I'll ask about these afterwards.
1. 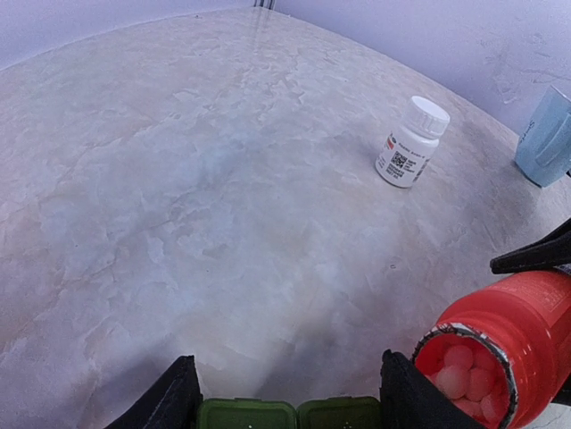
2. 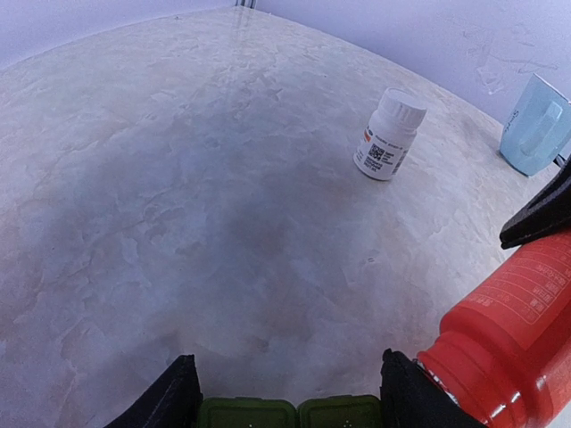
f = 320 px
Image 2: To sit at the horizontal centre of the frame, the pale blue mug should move left.
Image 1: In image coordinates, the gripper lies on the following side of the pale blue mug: left.
